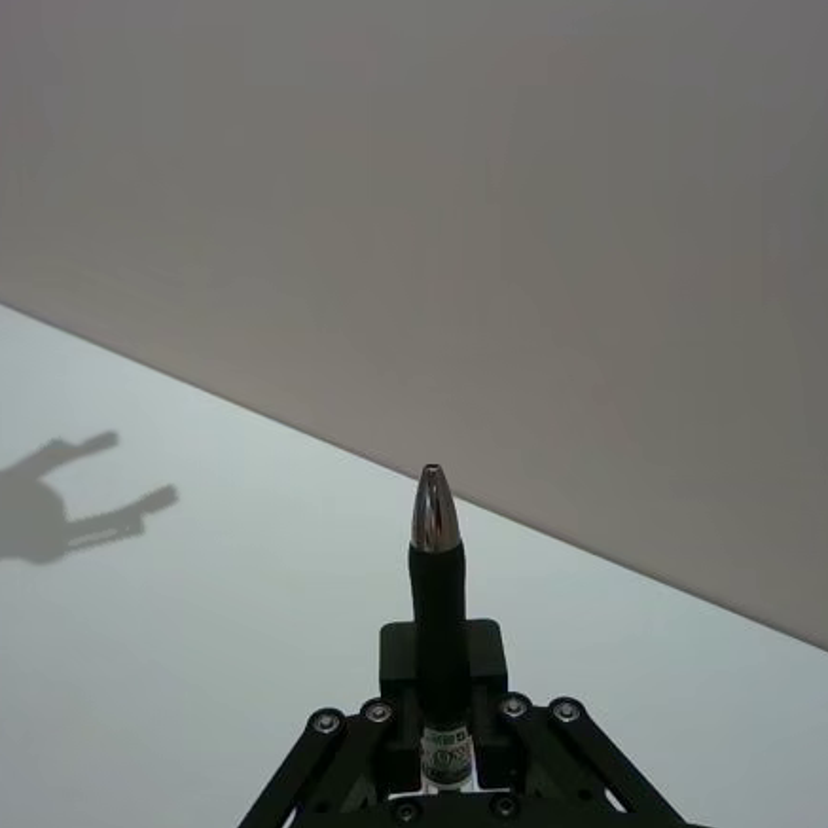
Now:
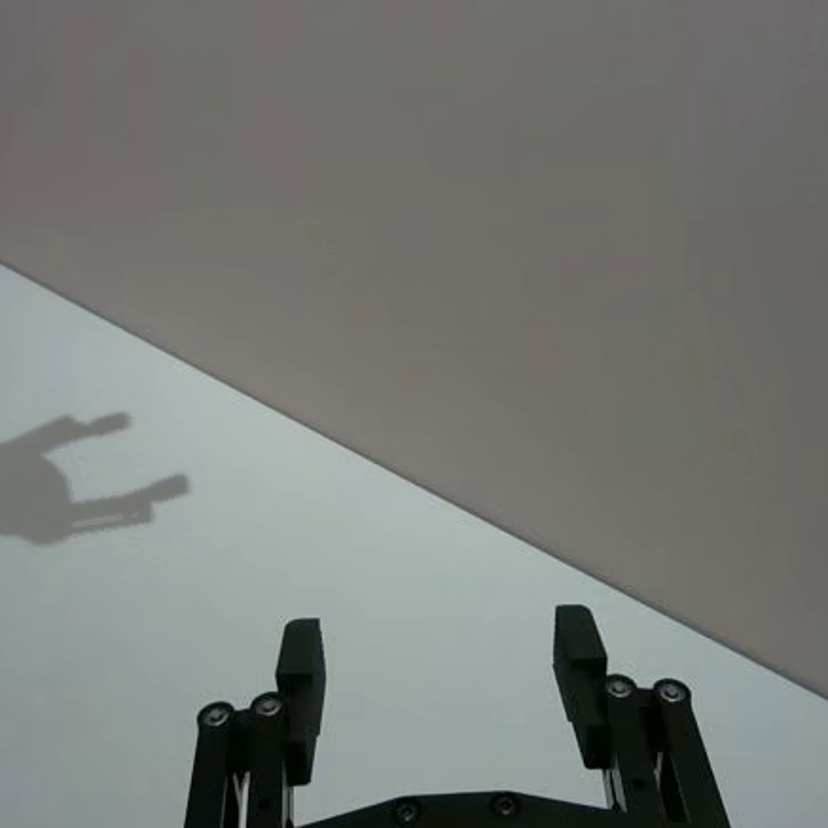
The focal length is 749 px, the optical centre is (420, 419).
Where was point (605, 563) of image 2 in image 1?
[577, 532]
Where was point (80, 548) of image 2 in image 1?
[78, 564]
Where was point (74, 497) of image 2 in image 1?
[70, 516]
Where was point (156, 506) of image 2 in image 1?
[146, 518]
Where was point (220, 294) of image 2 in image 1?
[192, 308]
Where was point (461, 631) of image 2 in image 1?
hidden
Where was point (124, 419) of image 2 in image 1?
[113, 437]
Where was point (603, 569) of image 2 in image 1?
[576, 538]
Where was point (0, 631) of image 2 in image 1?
[9, 649]
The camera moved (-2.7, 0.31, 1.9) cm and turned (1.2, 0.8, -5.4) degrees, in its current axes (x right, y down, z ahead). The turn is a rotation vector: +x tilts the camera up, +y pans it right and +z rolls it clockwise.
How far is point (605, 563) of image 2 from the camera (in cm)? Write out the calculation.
In image 1: (577, 532)
Lens distortion: small
Without the rotation = (577, 532) rotated by (-1.2, -0.8, 5.4) degrees = (555, 562)
Disparity in x = 555 − 605 = -50 px
Pixels from centre = 555 − 420 = 135 px
Depth = (focal length × move right − pixels from centre × move ahead) ÷ disparity = (749 × (-2.7) − 135 × 1.9) ÷ (-50) = (-2022.3 − 256.5) ÷ (-50) = -2278.8 ÷ (-50) = 45.6 cm
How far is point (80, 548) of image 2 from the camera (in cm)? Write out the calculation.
In image 1: (78, 564)
Lens distortion: small
Without the rotation = (78, 564) rotated by (-1.2, -0.8, 5.4) degrees = (51, 548)
Disparity in x = 51 − 80 = -29 px
Pixels from centre = 51 − 420 = -369 px
Depth = (focal length × move right − pixels from centre × move ahead) ÷ disparity = (749 × (-2.7) − (-369) × 1.9) ÷ (-29) = (-2022.3 − (-701.1)) ÷ (-29) = -1321.2 ÷ (-29) = 45.6 cm
